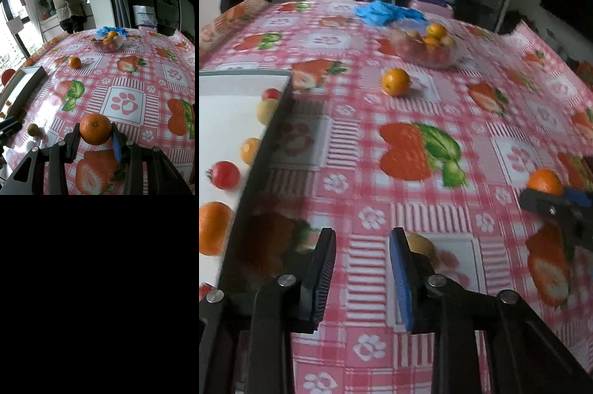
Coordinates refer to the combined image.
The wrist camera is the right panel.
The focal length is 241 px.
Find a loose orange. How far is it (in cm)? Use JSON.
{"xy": [396, 82], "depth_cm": 25.2}
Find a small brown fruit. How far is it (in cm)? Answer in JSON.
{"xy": [421, 245], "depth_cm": 14.7}
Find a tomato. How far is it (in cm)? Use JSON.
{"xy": [225, 174], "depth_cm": 16.2}
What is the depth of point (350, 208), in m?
0.179
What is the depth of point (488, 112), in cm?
28.2
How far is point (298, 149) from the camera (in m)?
0.209
